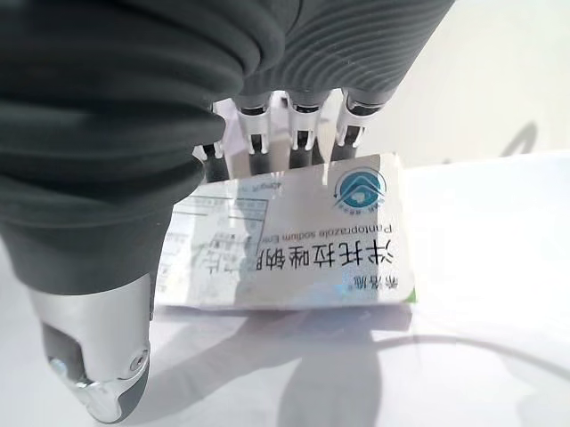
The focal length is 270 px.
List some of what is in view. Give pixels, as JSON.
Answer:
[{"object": "box", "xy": [294, 250]}]

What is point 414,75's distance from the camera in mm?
401
